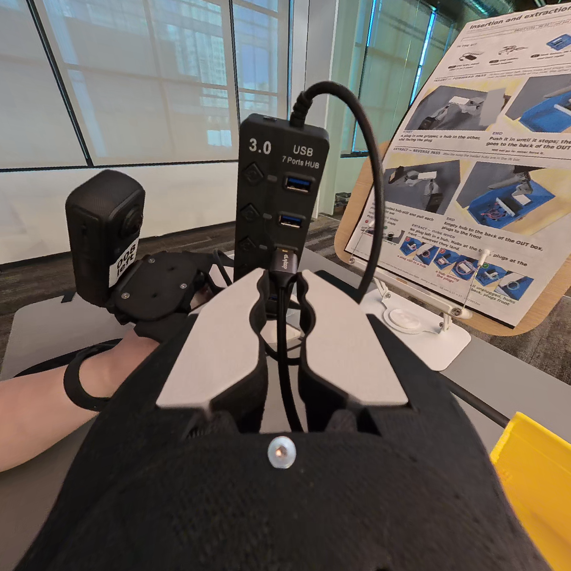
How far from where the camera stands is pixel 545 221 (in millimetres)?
292

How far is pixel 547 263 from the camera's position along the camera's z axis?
0.954 ft

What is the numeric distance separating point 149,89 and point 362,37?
301.8 centimetres

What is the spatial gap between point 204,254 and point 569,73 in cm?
49.5

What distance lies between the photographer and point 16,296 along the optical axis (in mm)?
1772

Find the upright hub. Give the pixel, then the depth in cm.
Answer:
(278, 191), 13.3 cm

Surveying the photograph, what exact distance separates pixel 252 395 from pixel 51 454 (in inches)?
15.69

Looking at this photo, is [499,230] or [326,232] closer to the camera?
[499,230]

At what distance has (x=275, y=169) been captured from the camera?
12.6 centimetres

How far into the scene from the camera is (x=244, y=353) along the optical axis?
0.078 m

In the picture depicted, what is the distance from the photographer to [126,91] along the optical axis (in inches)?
82.98

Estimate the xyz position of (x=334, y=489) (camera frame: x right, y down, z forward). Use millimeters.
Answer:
(9, 38, 45)

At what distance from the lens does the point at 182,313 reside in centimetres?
19.0

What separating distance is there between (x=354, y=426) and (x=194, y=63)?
3.265 metres

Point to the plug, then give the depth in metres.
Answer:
(283,261), 0.145 metres

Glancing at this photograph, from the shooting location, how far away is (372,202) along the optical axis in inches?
17.93

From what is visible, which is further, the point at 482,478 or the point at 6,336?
the point at 6,336

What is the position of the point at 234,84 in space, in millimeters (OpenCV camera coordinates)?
(-555, -2173, 2591)

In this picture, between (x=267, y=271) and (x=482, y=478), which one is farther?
(x=267, y=271)
